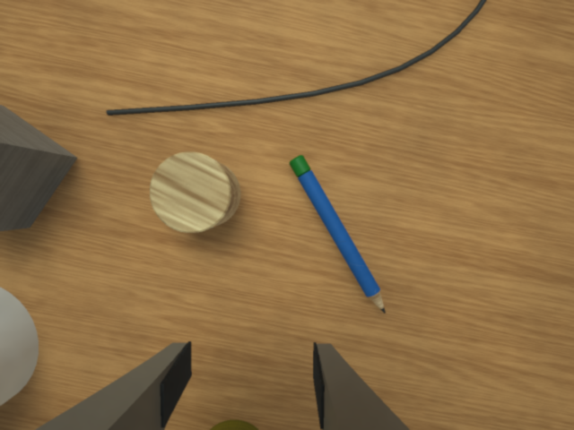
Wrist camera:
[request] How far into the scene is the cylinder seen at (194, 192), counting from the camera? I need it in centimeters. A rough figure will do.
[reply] Its depth is about 15 centimeters.
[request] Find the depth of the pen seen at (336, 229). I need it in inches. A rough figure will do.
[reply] I'd estimate 7 inches.
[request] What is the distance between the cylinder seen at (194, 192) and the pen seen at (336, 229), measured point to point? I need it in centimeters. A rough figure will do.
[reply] ~8 centimeters
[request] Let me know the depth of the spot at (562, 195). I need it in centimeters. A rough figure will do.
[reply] 19 centimeters from the camera.
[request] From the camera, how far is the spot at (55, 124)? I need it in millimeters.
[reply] That's 187 millimeters.
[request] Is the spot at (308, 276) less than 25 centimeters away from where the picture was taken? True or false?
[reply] true
